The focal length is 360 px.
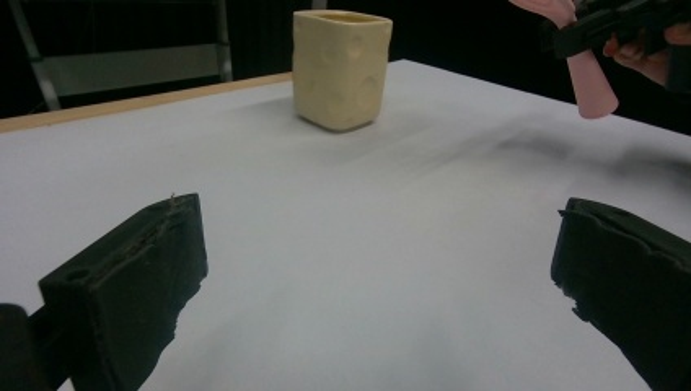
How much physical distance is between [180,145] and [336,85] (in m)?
0.160

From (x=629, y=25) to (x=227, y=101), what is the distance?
401 mm

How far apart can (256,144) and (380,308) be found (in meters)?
0.217

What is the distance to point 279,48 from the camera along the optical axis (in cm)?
188.0

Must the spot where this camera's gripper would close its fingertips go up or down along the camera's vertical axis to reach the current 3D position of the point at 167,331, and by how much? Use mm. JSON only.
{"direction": "down", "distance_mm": 21}

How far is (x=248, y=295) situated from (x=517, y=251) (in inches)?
7.05

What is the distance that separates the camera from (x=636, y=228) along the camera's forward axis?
0.072 meters

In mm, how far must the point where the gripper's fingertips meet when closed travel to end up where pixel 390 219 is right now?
151

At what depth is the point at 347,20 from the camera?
15.68 inches

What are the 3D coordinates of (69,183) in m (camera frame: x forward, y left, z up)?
(0.264, 0.208, 0.010)

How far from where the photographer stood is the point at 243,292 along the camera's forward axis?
0.635 ft

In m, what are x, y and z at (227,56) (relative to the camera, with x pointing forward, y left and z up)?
(1.750, 0.587, 0.694)

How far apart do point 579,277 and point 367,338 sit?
0.381 ft

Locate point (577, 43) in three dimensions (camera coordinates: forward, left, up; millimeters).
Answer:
(276, -183, 120)

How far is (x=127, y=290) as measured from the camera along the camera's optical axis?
6.1 centimetres

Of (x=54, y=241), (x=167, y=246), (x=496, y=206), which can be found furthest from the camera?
(x=496, y=206)

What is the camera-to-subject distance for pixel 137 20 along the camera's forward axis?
155.3 cm

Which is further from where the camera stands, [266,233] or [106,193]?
[106,193]

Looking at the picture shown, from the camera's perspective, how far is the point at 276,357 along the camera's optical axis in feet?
0.537

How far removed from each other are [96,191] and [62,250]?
65mm

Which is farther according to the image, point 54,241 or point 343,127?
point 343,127

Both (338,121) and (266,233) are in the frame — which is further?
(338,121)

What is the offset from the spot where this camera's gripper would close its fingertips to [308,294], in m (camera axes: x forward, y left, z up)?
(0.083, 0.030, -0.047)

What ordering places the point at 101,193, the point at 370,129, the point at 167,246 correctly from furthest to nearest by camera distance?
1. the point at 370,129
2. the point at 101,193
3. the point at 167,246

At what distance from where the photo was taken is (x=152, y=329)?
0.068 meters

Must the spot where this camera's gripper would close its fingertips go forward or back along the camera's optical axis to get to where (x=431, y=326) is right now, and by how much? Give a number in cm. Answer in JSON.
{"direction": "forward", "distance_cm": 7.2}

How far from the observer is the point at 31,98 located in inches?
56.36
